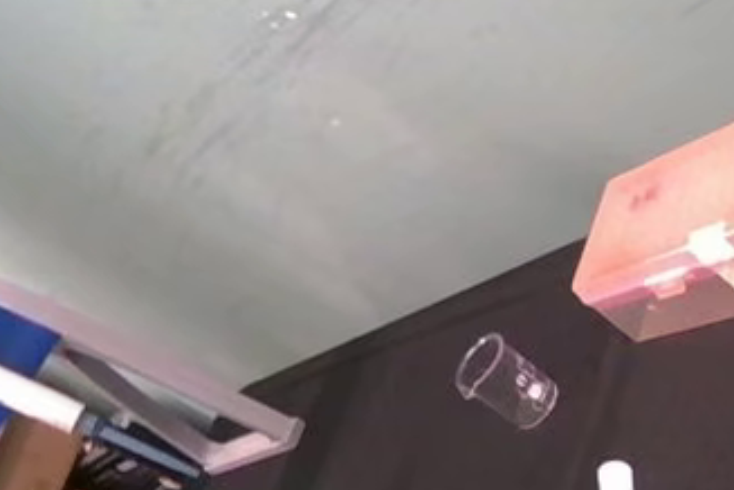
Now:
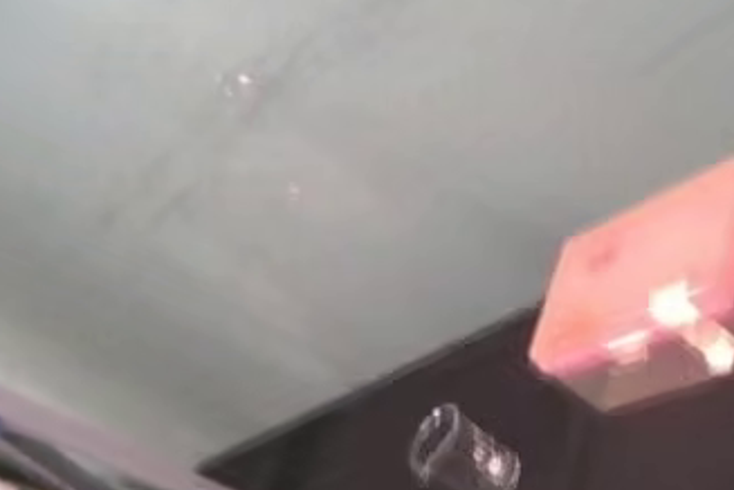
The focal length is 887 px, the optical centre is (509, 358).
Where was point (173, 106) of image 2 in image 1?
[221, 39]
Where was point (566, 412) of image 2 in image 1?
[603, 343]
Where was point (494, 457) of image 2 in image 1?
[535, 383]
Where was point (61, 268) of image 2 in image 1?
[106, 197]
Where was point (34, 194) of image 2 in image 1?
[82, 123]
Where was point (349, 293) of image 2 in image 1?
[385, 227]
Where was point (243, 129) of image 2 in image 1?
[288, 63]
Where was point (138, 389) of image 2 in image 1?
[176, 317]
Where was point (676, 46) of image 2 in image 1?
out of view
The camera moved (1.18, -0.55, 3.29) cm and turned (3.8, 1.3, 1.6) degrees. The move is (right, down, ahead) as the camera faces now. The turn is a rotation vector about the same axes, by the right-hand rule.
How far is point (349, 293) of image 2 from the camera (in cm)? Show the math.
Match in image 1: (385, 227)
Lens distortion: small
Without the rotation = (385, 227) rotated by (-3.8, -1.3, -1.6) degrees = (363, 290)
Disparity in x = 363 − 349 = 14 px
Pixels from centre = 363 − 509 = -146 px
Depth = (focal length × move right − pixels from centre × move ahead) ÷ disparity = (887 × 1.18 − (-146) × 3.29) ÷ 14 = (1046.66 − (-480.34)) ÷ 14 = 1527 ÷ 14 = 109.1 cm
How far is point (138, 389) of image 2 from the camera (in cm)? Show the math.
Match in image 1: (176, 317)
Lens distortion: small
Without the rotation = (176, 317) rotated by (-3.8, -1.3, -1.6) degrees = (153, 385)
Disparity in x = 153 − 138 = 15 px
Pixels from centre = 153 − 509 = -356 px
Depth = (focal length × move right − pixels from centre × move ahead) ÷ disparity = (887 × 1.18 − (-356) × 3.29) ÷ 15 = (1046.66 − (-1171.24)) ÷ 15 = 2217.9 ÷ 15 = 147.9 cm
